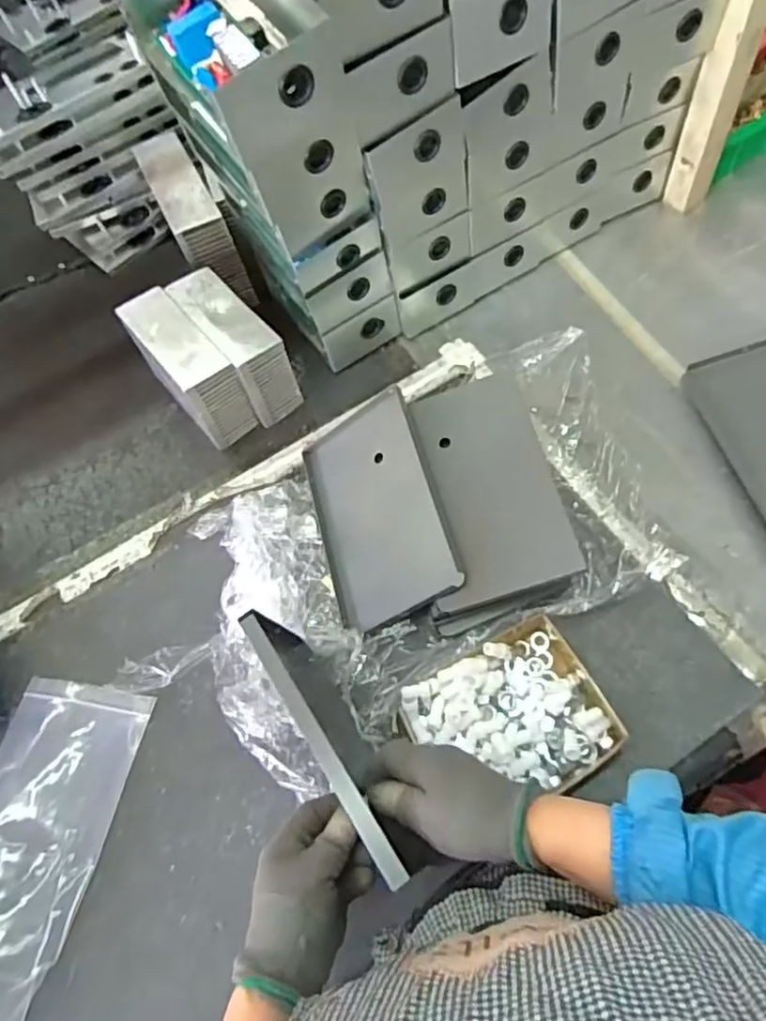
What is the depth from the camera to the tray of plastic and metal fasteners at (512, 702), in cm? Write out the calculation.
Edges: (409, 739), (572, 648)
Physical span across the line of sight ≈ 17.0 cm
Span in pixels = √((572 - 409)² + (739 - 648)²) = 187 px
Focal length ≈ 620 px
Distance = focal length · physical span / span in pixels = 620 · 17.0 / 187 = 56.4 cm
